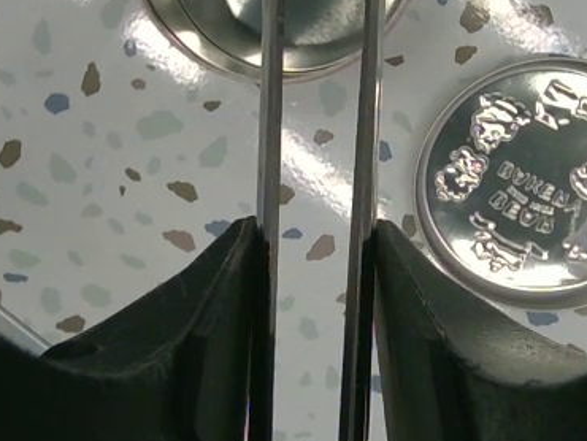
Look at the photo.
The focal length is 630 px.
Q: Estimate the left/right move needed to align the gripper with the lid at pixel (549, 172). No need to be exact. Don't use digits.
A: Right: twelve centimetres
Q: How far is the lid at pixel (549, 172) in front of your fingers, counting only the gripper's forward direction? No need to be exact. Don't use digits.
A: Thirteen centimetres
